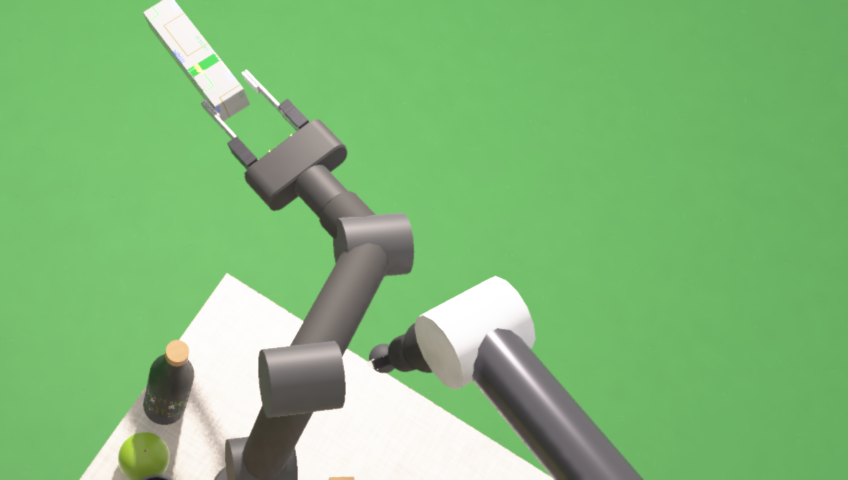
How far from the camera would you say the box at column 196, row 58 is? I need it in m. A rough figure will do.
Roughly 1.9m.
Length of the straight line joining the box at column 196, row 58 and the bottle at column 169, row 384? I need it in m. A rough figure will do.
Roughly 0.4m.
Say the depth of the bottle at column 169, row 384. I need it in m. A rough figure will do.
Roughly 1.9m.
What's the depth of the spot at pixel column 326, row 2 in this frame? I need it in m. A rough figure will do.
Roughly 3.5m.
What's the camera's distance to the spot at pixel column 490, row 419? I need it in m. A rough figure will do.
Roughly 3.1m.
